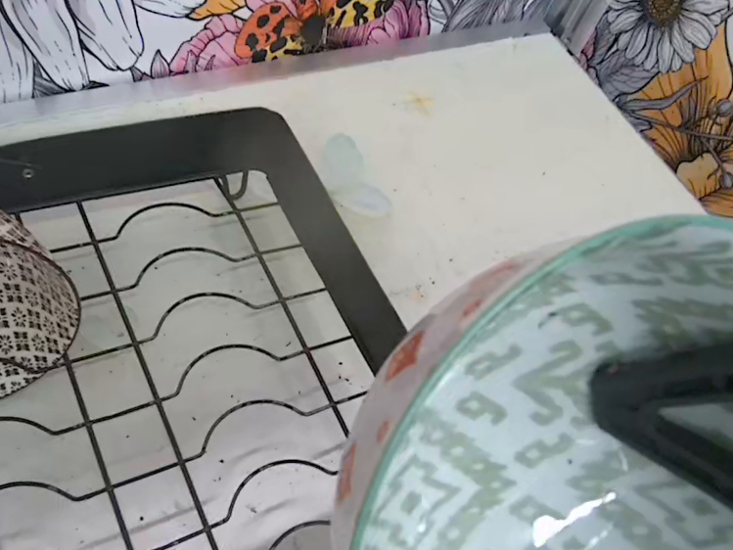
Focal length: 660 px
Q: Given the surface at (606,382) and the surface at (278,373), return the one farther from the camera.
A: the surface at (278,373)
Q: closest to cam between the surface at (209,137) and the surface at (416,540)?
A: the surface at (416,540)
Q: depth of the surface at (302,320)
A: 403 millimeters
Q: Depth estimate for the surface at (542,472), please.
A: 175 millimeters
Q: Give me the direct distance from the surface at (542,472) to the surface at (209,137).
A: 314 millimeters
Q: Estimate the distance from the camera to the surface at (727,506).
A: 154 millimeters
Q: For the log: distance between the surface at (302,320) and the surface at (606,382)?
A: 259 millimeters
